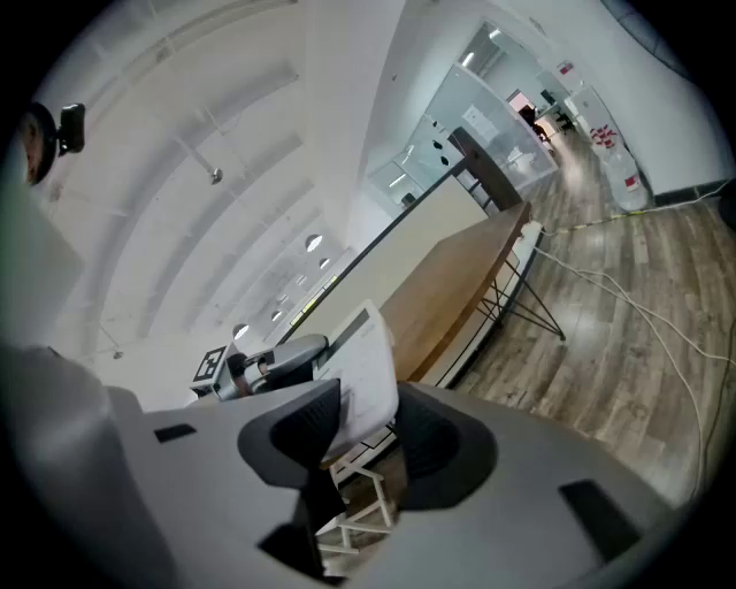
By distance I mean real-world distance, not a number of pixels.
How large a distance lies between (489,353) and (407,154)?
497.7 centimetres

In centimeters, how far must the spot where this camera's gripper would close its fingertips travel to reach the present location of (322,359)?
9.2

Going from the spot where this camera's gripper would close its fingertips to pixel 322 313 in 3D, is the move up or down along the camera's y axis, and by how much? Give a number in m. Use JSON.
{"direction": "down", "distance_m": 0.049}

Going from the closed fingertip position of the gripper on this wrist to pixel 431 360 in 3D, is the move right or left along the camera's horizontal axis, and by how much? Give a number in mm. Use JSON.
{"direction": "right", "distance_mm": 146}

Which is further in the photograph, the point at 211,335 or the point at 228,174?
the point at 211,335

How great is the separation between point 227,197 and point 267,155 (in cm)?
109.3

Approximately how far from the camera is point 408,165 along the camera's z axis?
391.9cm

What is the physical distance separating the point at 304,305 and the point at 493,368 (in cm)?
600.9

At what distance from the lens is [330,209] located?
16.449 feet

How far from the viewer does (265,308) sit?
5.30m

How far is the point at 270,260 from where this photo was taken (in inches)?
185.33

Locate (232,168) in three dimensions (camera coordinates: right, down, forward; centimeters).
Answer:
(-234.4, -216.2, 212.8)

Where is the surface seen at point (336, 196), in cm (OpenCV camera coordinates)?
(-83.7, -249.4, 403.2)

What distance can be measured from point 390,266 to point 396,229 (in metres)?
0.23

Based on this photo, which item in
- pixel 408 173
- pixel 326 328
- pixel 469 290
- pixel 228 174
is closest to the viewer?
pixel 469 290

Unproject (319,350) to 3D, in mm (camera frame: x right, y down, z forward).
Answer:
(-59, 66, 193)

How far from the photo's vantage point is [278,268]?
5.11 m

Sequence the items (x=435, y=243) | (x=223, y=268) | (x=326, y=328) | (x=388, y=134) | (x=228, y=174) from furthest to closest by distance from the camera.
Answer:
1. (x=223, y=268)
2. (x=388, y=134)
3. (x=228, y=174)
4. (x=435, y=243)
5. (x=326, y=328)

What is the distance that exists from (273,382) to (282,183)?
4.48 m

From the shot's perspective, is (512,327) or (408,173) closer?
(512,327)

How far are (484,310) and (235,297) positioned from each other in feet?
18.70

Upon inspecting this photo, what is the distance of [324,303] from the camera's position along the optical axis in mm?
899

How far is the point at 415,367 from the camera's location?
359 millimetres

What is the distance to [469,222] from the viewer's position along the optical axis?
1.06m

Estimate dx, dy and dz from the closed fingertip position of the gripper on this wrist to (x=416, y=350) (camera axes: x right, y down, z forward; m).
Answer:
(0.123, 0.084, 0.298)

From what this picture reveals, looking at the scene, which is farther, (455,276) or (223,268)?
(223,268)

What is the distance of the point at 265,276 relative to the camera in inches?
191.14
